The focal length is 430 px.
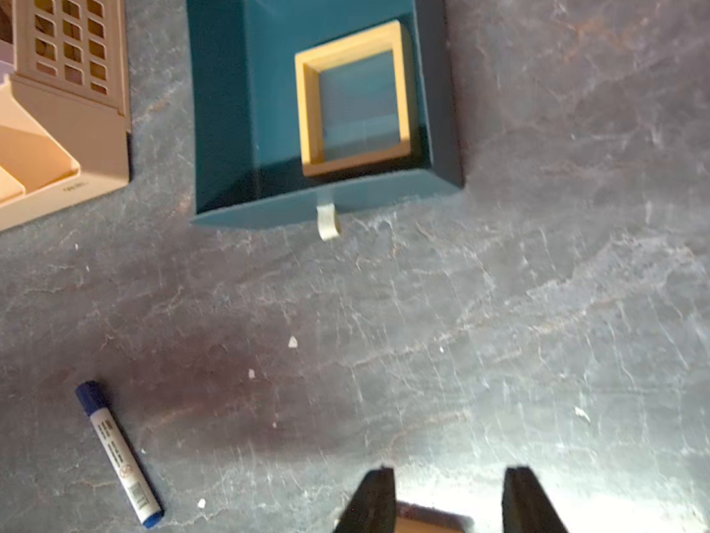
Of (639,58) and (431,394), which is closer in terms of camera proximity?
(639,58)

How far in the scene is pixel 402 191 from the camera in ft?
0.906

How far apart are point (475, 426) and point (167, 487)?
0.965ft

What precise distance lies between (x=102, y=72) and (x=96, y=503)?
1.266ft

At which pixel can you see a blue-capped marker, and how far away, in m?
(120, 453), 0.445 m

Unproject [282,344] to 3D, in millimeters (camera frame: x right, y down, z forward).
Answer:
(-53, 57, 368)

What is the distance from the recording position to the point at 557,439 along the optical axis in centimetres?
25.2

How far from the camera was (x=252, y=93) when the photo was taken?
38.7cm

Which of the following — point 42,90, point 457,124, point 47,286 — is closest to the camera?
point 457,124

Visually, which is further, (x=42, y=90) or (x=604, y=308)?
(x=42, y=90)

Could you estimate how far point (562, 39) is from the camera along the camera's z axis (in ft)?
0.838

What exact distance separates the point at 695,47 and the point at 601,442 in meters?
0.226

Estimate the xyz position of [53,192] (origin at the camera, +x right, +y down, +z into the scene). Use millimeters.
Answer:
(-276, -67, 470)

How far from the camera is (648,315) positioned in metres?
0.226

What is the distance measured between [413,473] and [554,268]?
165mm

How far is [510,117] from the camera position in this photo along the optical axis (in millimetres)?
273

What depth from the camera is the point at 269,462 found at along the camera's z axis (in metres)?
0.370

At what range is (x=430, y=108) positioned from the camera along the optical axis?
247 millimetres
